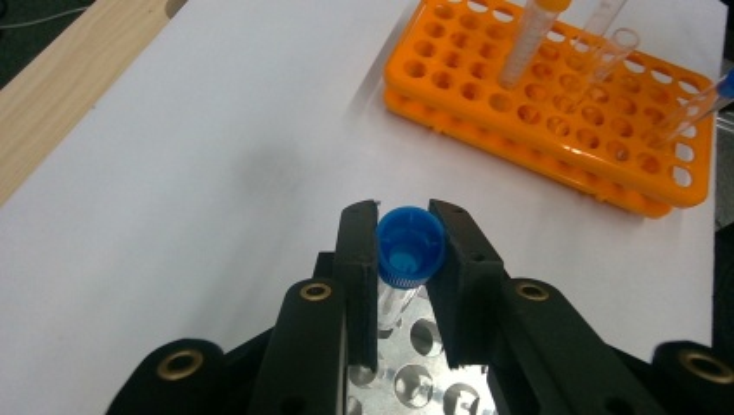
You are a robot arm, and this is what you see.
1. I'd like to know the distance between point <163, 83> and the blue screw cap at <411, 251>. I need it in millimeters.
They're about 309 mm apart.
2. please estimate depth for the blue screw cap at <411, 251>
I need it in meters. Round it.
Somewhere near 0.09 m.
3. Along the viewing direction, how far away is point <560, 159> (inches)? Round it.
Approximately 11 in.
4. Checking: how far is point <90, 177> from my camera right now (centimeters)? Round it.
Its depth is about 28 cm.
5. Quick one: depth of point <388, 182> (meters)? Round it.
Depth: 0.29 m.
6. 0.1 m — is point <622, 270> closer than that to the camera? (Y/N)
N
